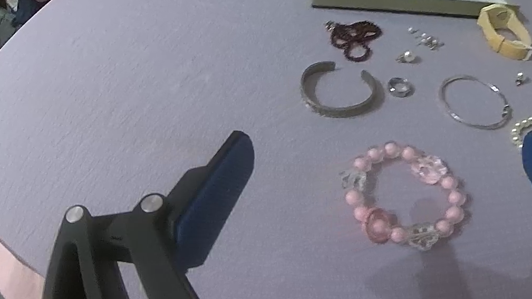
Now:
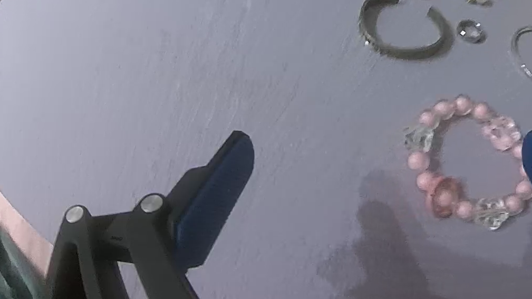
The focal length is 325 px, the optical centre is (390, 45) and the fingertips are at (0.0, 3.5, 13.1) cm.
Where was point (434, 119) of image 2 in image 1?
[366, 163]
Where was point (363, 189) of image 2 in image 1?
[305, 225]
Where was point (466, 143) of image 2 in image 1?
[397, 180]
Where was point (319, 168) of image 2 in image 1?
[267, 210]
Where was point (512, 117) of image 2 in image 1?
[438, 155]
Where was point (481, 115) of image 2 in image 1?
[409, 157]
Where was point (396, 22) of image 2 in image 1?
[332, 86]
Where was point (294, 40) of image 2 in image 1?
[245, 108]
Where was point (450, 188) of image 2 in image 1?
[383, 217]
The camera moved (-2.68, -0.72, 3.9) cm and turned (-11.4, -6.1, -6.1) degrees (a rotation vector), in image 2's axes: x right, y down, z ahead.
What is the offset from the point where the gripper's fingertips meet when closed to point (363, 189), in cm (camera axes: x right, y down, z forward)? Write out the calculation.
Same point in image 1: (305, 225)
Lens distortion: too large to triangulate
Depth by eye ≈ 16.0 cm
Right of the camera ≈ -1.4 cm
Down from the camera ≈ 7.7 cm
From the fingertips = (right, down, depth) − fingertips = (-1.4, 7.7, 16.0) − (0.0, 3.5, 13.1) = (-1.4, 4.2, 2.9) cm
Between the fingers? no
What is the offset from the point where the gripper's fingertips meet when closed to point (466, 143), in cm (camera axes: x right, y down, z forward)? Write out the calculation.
Same point in image 1: (397, 180)
Lens distortion: too large to triangulate
Depth by eye ≈ 19.0 cm
Right of the camera ≈ 4.7 cm
Down from the camera ≈ 6.0 cm
From the fingertips = (right, down, depth) − fingertips = (4.7, 6.0, 19.0) − (0.0, 3.5, 13.1) = (4.7, 2.5, 5.9) cm
Between the fingers? no
